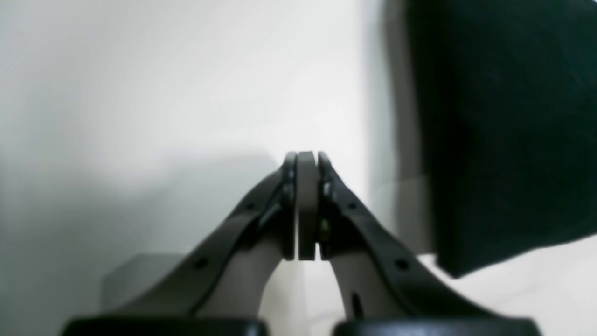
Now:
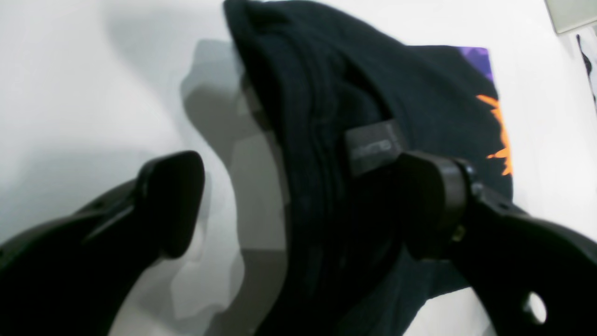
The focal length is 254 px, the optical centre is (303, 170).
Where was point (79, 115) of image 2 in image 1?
[277, 45]
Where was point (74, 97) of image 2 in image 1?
[273, 31]
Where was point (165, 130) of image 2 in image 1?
[337, 53]
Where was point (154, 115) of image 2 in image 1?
[328, 41]
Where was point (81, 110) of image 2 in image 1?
[278, 41]
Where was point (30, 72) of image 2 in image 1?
[244, 14]
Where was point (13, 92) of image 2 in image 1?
[236, 31]
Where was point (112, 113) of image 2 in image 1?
[298, 41]
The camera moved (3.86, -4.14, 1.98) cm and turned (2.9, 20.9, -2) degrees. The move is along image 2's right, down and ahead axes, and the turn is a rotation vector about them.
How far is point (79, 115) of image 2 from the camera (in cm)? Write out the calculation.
Same point in image 1: (277, 45)
Lens distortion: small
Corrected for the turn = (277, 45) rotated by (-2.9, -20.9, 2) degrees = (182, 46)
Parallax in x = 182 - 79 = 103 px
Pixels from centre = 182 - 303 = -121 px
Depth = (focal length × move right - pixels from centre × move ahead) / parallax = (254 × 3.86 - (-121) × 1.98) / 103 = (980.44 - (-239.58)) / 103 = 1220.02 / 103 = 11.8 cm
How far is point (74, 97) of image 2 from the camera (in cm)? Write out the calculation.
Same point in image 1: (273, 31)
Lens distortion: small
Corrected for the turn = (273, 31) rotated by (-2.9, -20.9, 2) degrees = (178, 30)
Parallax in x = 178 - 74 = 104 px
Pixels from centre = 178 - 303 = -125 px
Depth = (focal length × move right - pixels from centre × move ahead) / parallax = (254 × 3.86 - (-125) × 1.98) / 104 = (980.44 - (-247.5)) / 104 = 1227.94 / 104 = 11.8 cm
